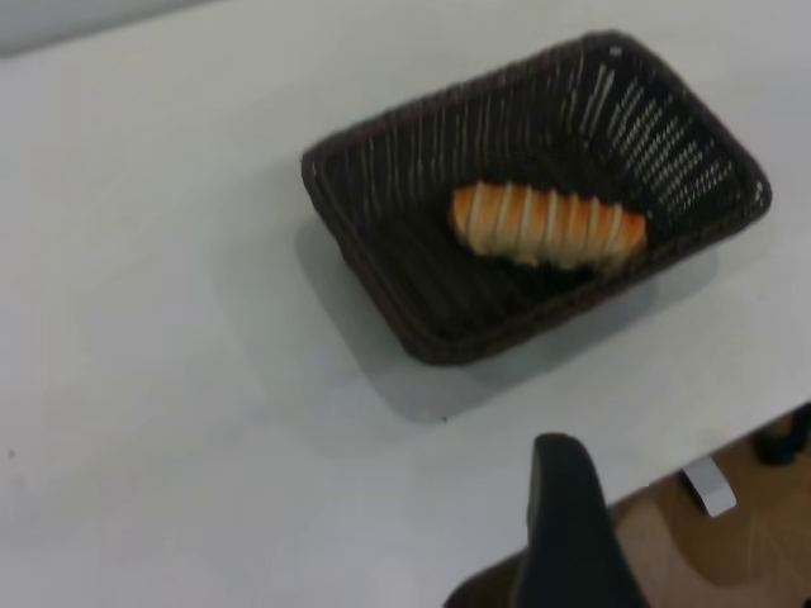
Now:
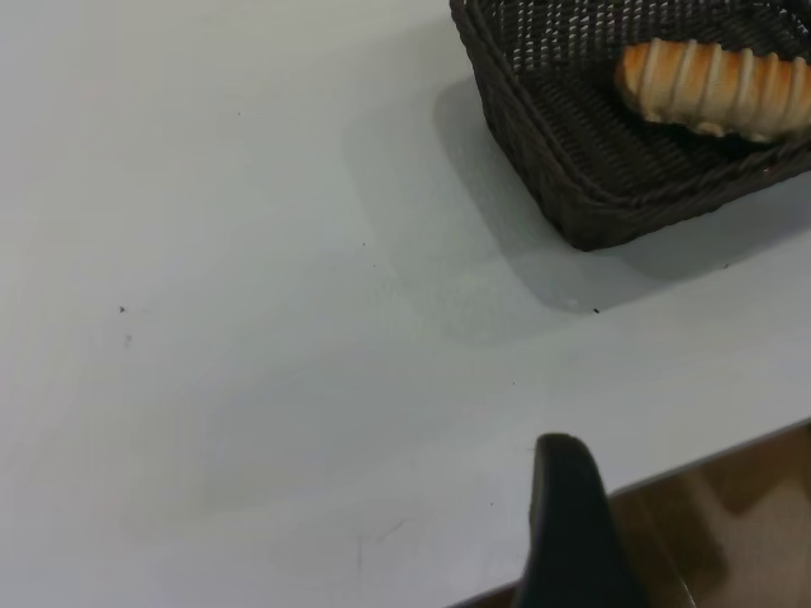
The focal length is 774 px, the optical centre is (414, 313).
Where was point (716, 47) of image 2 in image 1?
[528, 189]
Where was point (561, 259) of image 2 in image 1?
[414, 375]
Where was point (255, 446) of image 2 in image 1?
[148, 575]
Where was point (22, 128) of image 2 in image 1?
out of view
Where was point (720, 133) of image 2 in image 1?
[535, 263]
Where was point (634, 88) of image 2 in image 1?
[463, 228]
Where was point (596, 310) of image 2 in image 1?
[444, 419]
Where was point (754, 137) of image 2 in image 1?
[562, 265]
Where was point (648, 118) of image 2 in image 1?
[476, 252]
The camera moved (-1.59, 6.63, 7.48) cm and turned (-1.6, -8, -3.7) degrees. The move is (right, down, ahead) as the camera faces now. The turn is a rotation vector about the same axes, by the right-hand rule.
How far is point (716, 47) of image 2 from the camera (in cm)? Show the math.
Match in image 1: (528, 189)
Lens distortion: small
Corrected for the turn = (528, 189) rotated by (1.6, 8, 3.7) degrees = (651, 174)
Shift in y = 174 - 47 = 127 px
Pixels from centre = 174 - 313 = -139 px
Depth = (focal length * move down - pixels from centre * move ahead) / shift = (774 * 6.63 - (-139) * 7.48) / 127 = (5131.62 - (-1039.72)) / 127 = 6171.34 / 127 = 48.6 cm
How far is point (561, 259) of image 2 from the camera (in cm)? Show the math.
Match in image 1: (414, 375)
Lens distortion: small
Corrected for the turn = (414, 375) rotated by (1.6, 8, 3.7) degrees = (519, 357)
Shift in y = 357 - 259 = 98 px
Pixels from centre = 357 - 313 = 44 px
Depth = (focal length * move down - pixels from centre * move ahead) / shift = (774 * 6.63 - 44 * 7.48) / 98 = (5131.62 - 329.12) / 98 = 4802.5 / 98 = 49.0 cm
